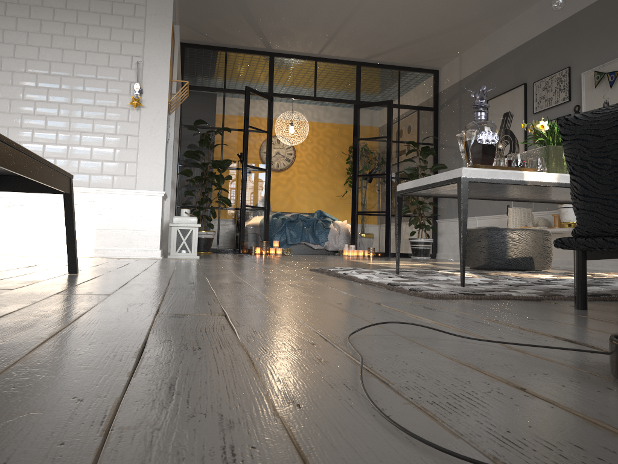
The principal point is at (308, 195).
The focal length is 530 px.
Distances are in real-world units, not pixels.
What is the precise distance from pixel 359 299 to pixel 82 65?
3.93 meters

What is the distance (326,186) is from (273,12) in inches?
186

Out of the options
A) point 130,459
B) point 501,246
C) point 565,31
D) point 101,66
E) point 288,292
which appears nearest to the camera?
point 130,459

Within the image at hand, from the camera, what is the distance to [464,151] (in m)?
2.63

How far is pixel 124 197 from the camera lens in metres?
4.68

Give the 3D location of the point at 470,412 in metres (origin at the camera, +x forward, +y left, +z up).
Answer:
(0.56, -0.17, -0.23)

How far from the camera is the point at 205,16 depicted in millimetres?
6773

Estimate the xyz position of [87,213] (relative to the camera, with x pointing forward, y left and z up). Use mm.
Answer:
(4604, 1912, -156)

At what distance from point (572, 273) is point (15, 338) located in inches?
138

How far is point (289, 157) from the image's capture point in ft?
34.8

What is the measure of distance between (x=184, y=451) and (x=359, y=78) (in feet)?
26.6

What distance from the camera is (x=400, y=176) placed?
827cm

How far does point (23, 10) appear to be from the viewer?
460cm

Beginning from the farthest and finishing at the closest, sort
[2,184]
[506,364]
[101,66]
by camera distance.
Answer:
[101,66], [2,184], [506,364]

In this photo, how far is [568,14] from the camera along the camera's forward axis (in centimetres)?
562

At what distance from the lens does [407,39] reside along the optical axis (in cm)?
733

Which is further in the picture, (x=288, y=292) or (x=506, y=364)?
(x=288, y=292)

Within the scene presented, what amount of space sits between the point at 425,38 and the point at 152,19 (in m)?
3.93

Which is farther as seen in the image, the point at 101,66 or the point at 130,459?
the point at 101,66

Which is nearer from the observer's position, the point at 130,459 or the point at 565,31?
the point at 130,459

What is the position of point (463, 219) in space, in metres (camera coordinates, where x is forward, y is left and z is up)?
(2.20, -0.63, -0.10)

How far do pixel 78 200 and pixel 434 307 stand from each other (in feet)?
12.7

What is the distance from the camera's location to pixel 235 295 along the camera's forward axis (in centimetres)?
174
